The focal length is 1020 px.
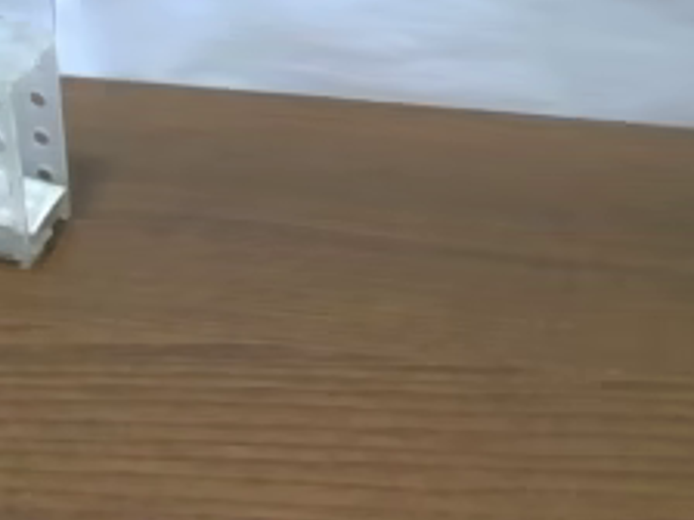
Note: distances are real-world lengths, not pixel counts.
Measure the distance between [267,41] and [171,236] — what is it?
18.4cm

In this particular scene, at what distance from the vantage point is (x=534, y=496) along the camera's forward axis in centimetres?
35.0

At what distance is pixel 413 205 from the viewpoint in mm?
521

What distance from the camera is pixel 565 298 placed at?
1.499ft

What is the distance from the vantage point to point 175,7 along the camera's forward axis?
0.609 m

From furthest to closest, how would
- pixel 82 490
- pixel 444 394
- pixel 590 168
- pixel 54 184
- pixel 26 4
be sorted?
pixel 26 4 → pixel 590 168 → pixel 54 184 → pixel 444 394 → pixel 82 490

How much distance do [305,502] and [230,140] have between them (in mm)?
283

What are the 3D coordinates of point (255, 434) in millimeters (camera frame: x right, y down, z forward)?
(-33, 64, 366)

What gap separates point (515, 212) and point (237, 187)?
144mm

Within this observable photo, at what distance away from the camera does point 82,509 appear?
12.96 inches

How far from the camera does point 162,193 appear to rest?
51.7cm

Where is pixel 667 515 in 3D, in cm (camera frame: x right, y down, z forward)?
(11.0, 8.8, 34.7)

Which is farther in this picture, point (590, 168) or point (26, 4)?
point (26, 4)

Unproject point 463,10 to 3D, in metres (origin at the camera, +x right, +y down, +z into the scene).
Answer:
(0.068, -0.145, 0.599)

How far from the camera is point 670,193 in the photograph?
55.4 centimetres

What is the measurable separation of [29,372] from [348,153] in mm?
241

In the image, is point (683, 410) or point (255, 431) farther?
point (683, 410)

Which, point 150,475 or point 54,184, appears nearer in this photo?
point 150,475

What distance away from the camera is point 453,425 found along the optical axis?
37.9cm

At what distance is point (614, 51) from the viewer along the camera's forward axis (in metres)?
0.606

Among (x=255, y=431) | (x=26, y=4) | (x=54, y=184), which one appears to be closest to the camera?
(x=255, y=431)

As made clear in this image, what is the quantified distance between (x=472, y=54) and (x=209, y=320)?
27.4 centimetres

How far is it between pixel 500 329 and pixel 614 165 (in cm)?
18.8
